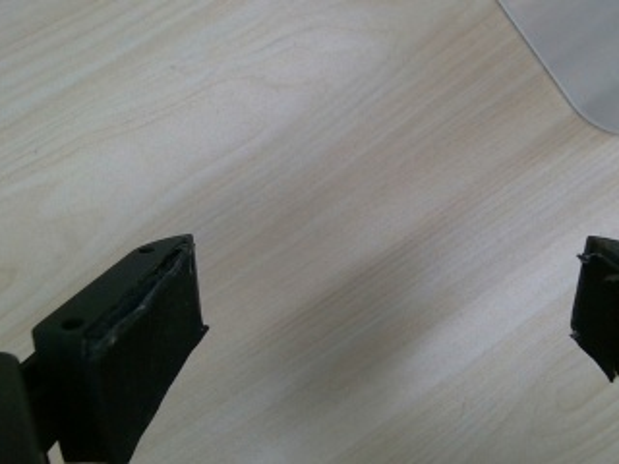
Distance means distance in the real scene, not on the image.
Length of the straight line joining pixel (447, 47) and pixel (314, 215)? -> 9.2 centimetres
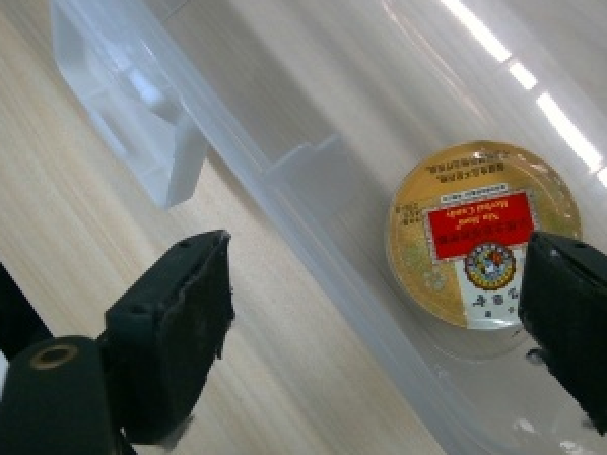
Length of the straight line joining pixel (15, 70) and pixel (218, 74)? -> 9.9 centimetres
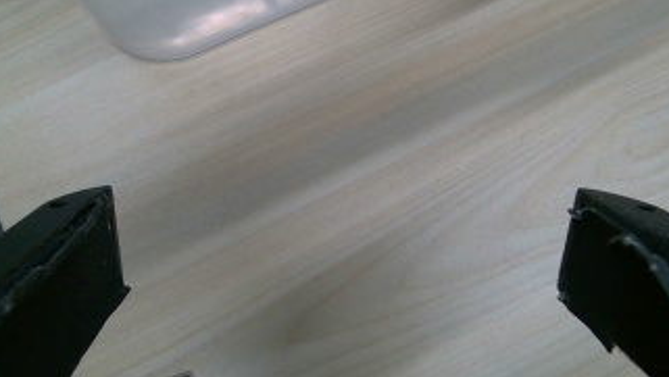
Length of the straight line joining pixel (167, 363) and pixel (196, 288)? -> 2.6 centimetres
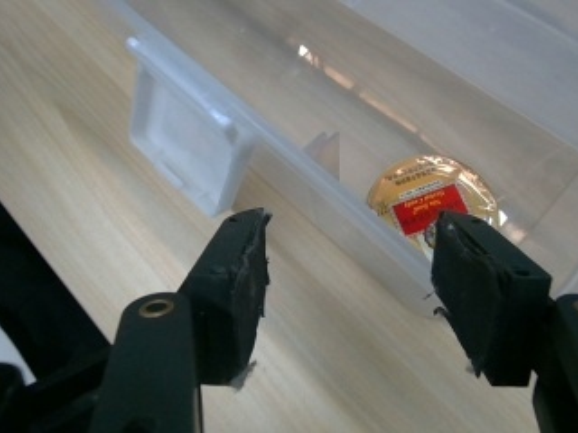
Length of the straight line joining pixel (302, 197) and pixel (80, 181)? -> 14.4 centimetres
